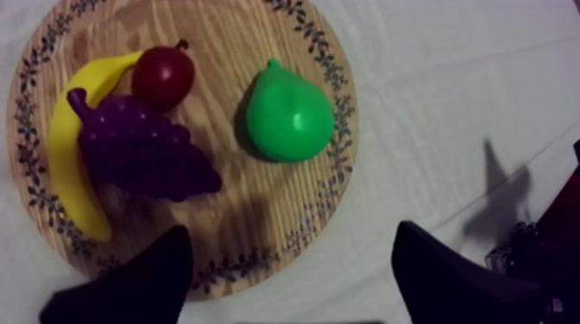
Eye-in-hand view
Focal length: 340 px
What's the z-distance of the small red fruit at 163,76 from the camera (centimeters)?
About 22.7 centimeters.
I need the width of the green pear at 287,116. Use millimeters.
About 70 millimeters.
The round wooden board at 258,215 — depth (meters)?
About 0.292 meters.
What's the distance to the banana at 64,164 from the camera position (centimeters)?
About 20.6 centimeters.
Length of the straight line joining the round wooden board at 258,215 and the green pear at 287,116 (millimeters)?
About 98 millimeters.
